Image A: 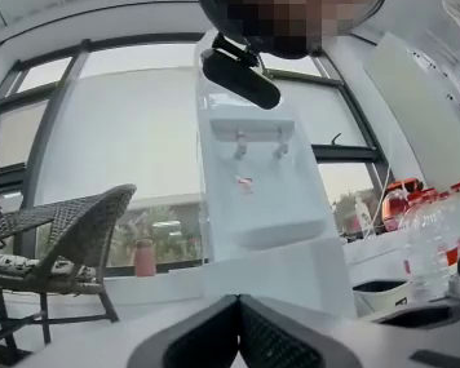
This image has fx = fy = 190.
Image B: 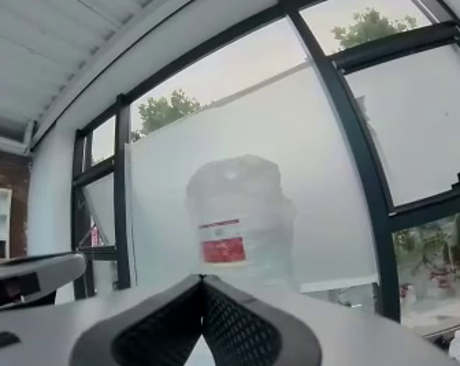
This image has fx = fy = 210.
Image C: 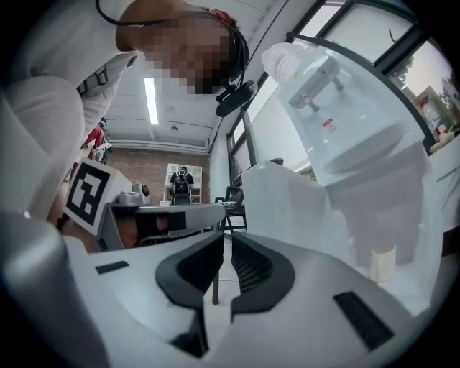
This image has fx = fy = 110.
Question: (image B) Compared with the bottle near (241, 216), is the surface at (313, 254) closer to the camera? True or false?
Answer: False

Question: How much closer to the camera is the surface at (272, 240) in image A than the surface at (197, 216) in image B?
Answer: 17.8 centimetres

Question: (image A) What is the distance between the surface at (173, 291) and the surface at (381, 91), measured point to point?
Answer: 205.3 centimetres

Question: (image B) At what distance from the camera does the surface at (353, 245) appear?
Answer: 89.7 centimetres

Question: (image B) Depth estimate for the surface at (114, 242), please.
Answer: 165.1 centimetres

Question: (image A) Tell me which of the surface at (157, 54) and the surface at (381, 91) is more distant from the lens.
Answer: The surface at (157, 54)

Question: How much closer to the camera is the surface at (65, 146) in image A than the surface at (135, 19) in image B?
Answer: 18.3 centimetres

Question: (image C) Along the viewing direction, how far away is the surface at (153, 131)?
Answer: 264.6 centimetres

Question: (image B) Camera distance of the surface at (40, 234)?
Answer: 176.2 centimetres

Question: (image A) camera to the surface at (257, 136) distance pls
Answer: 51.7 centimetres

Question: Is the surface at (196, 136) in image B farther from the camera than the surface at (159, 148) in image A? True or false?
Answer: True

